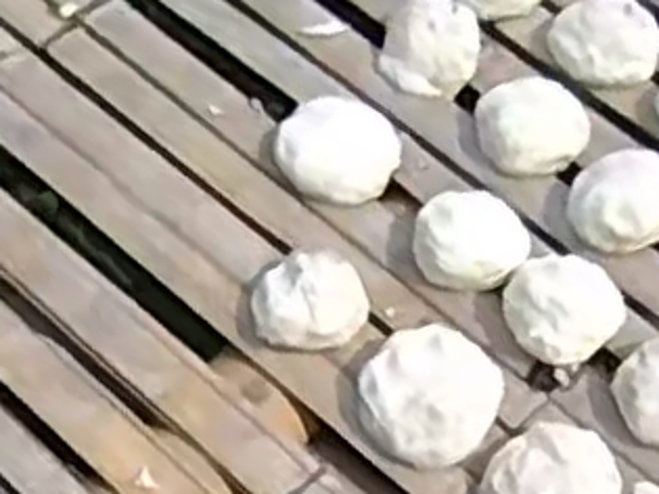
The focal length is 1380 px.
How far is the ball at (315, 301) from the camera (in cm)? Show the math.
Edges: (246, 303), (369, 303)
Real size: about 8.3 cm
Size in pixels = 369 - 246 = 123 px
Distance from the camera = focal length * real size / size in pixels = 1380 * 8.3 / 123 = 93.1 cm
